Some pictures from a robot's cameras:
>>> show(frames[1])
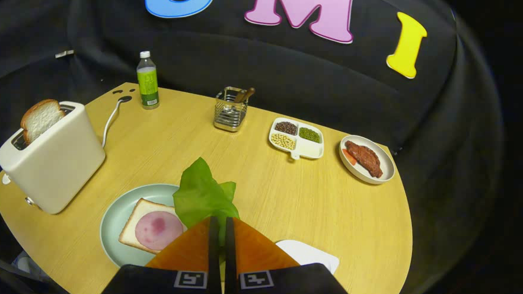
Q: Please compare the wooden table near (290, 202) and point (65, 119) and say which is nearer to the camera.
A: Point (65, 119).
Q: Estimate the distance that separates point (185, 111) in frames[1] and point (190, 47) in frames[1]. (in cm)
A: 29.4 cm.
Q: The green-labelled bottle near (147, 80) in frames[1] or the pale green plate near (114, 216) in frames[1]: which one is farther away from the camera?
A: The green-labelled bottle.
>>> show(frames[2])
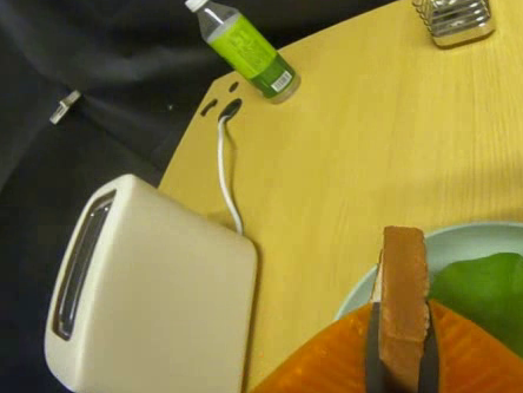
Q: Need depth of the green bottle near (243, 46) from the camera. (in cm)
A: 49.5 cm.
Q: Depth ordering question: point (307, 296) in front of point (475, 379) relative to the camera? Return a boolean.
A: False
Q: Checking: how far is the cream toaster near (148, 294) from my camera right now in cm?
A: 27.8 cm.
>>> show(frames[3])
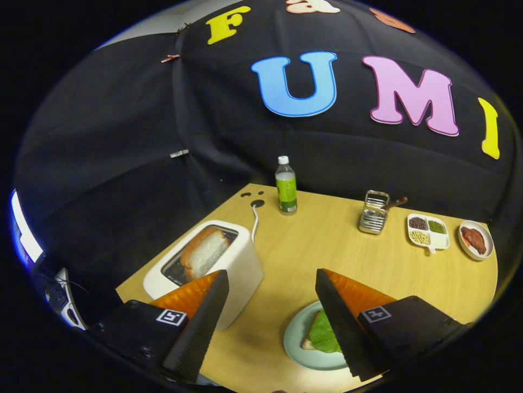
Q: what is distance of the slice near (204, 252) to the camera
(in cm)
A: 25.0 cm.
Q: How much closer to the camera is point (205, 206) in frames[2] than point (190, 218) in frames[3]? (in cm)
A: 45.1 cm.
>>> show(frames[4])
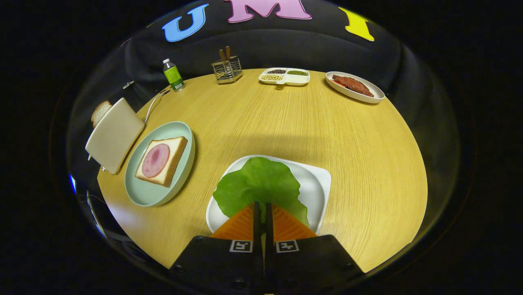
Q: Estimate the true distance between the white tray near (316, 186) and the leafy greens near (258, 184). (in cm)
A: 7.0 cm.
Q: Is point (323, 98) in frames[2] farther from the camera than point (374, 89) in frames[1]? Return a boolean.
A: False
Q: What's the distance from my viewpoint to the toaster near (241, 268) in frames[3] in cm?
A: 27.4 cm.
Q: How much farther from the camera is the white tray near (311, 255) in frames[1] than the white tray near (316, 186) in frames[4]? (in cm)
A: 12.4 cm.
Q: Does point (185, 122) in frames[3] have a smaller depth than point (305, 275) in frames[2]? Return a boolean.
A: False
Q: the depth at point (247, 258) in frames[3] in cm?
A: 29.1 cm.
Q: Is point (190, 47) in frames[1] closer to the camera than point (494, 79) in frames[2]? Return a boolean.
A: False
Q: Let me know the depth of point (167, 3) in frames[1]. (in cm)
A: 45.2 cm.
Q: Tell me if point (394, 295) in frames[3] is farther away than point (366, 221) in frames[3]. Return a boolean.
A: False
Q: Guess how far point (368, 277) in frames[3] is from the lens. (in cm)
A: 31.1 cm.
